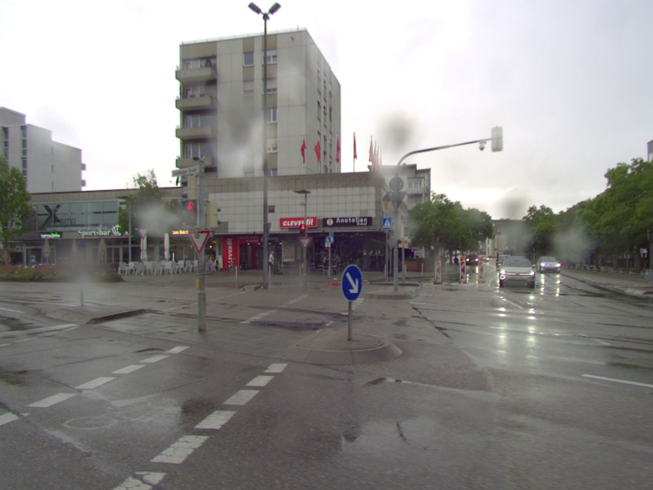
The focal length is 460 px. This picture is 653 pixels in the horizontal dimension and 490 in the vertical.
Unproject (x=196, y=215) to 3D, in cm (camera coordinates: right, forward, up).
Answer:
(-1196, 4293, 257)

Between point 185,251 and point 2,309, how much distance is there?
116ft

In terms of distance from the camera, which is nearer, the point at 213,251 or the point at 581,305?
the point at 581,305

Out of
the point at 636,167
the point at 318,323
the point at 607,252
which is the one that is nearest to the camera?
the point at 318,323

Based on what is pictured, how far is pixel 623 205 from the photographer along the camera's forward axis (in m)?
47.0

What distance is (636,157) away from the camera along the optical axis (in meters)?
50.7

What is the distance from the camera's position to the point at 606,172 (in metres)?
54.6

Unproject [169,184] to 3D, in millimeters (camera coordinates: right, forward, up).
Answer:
(-16626, 49777, 6259)

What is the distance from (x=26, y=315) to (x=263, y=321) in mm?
7553

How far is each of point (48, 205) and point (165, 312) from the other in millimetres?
42214

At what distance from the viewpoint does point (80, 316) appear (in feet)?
38.8

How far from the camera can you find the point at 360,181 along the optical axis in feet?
120

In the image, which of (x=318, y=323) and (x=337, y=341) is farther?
(x=337, y=341)

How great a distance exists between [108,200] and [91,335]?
40709 mm

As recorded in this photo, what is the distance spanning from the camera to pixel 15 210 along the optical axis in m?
44.0

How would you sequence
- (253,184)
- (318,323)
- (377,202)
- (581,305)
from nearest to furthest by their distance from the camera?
(318,323)
(581,305)
(377,202)
(253,184)

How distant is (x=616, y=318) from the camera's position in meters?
11.3

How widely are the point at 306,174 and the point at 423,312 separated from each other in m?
35.0

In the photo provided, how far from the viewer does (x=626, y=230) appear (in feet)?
146

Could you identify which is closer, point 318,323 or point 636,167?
point 318,323

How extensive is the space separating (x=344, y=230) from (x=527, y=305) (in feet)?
74.5

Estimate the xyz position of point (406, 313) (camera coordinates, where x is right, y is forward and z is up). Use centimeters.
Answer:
(225, 1287, -188)

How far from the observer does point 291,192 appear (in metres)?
37.9
